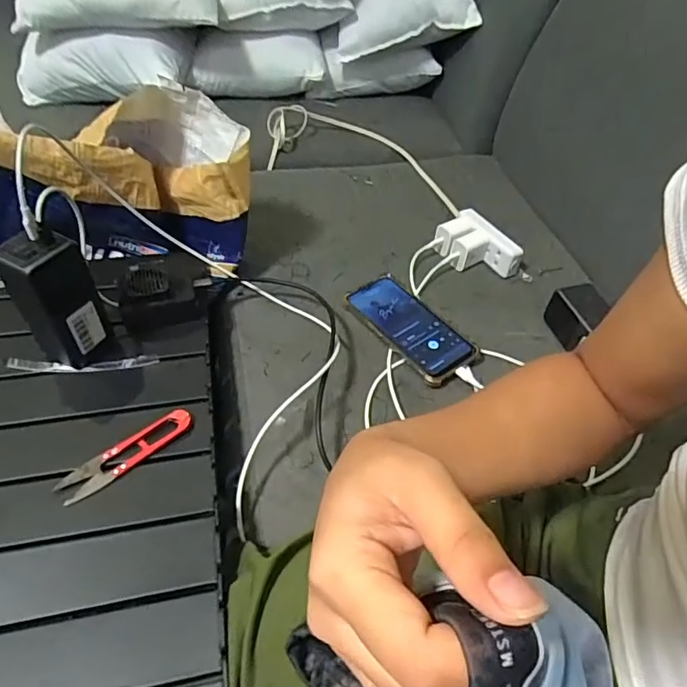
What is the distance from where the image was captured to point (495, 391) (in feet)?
1.045

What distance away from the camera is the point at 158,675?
36.0 cm

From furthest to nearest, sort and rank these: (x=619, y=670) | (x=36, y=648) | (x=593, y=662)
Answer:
(x=36, y=648) > (x=619, y=670) > (x=593, y=662)

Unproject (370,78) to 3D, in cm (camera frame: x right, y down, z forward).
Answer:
(5.3, -52.3, 103.8)

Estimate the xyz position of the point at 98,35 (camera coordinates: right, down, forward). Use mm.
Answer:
(-406, -511, 868)

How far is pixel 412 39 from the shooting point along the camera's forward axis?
0.958 meters

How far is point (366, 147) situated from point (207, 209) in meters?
0.449

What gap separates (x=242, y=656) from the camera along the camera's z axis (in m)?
0.364

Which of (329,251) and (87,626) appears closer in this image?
(87,626)

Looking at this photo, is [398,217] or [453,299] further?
[398,217]

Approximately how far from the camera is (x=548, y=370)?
337mm

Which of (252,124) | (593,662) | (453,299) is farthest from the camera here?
(252,124)

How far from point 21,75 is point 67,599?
3.079 feet

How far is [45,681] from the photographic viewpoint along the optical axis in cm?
35.0

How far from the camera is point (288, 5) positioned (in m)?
0.913

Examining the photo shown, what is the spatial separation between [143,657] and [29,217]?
0.351 m

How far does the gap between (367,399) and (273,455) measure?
0.389ft

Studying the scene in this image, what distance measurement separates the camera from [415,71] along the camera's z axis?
1036mm

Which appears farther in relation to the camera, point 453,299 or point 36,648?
point 453,299

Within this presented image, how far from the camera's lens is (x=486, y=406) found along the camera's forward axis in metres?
0.298

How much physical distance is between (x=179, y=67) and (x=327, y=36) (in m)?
0.289

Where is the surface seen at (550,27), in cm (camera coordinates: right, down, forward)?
(31.2, -47.5, 78.9)

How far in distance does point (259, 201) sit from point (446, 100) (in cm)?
51.7
